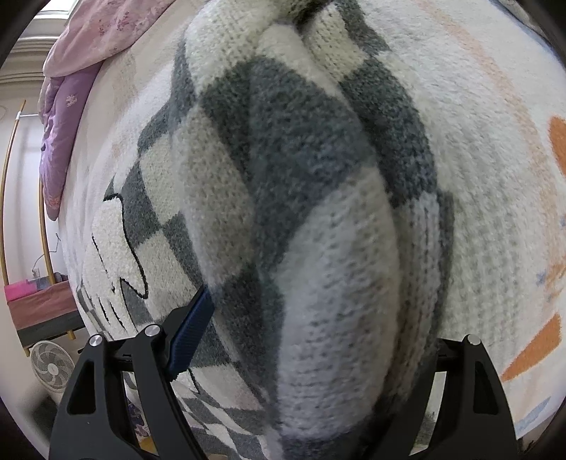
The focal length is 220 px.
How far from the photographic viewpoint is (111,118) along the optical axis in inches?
8.87

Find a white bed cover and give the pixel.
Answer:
(487, 117)

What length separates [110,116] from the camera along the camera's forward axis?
0.226 metres

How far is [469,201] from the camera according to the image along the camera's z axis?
8.3cm

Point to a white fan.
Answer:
(53, 364)

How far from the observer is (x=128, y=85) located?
19.5cm

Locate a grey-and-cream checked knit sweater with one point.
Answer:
(290, 149)

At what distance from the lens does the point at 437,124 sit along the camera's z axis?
0.080 metres

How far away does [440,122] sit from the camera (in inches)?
3.11

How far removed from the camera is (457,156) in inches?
3.13
